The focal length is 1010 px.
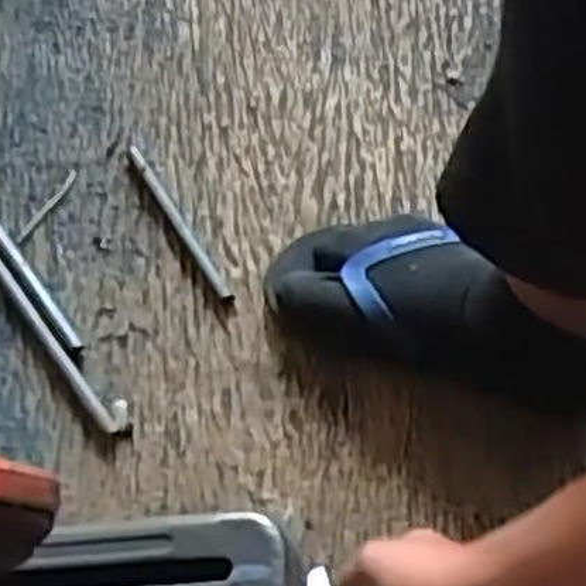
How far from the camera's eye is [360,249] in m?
0.718

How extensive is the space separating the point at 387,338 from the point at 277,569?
0.522 feet

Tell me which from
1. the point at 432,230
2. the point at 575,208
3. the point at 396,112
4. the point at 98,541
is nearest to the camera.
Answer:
the point at 575,208

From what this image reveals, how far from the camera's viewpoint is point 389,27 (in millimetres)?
835

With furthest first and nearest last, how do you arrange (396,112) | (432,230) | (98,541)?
(396,112)
(432,230)
(98,541)

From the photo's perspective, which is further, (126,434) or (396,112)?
(396,112)

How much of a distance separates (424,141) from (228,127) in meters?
0.159

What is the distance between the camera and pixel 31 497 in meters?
0.390

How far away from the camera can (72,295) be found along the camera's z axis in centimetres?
77.1

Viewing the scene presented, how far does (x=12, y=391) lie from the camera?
75.2 cm

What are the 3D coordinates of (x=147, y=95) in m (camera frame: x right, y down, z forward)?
(-0.120, -0.164, 0.829)

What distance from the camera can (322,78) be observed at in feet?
2.702

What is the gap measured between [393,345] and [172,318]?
0.581ft

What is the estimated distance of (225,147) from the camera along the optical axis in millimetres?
805

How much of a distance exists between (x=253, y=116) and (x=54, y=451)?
0.964 ft

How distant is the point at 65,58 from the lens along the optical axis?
84.9 centimetres

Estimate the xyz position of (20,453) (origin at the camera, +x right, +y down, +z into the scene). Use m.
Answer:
(-0.188, 0.109, 0.736)

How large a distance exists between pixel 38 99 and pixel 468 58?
357 millimetres

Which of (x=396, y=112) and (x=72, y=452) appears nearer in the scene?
(x=72, y=452)

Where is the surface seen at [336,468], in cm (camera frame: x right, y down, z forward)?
(3.1, 11.8, 71.1)

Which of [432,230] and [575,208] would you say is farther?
[432,230]

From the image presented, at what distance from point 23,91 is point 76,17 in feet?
0.267

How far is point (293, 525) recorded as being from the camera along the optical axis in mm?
702
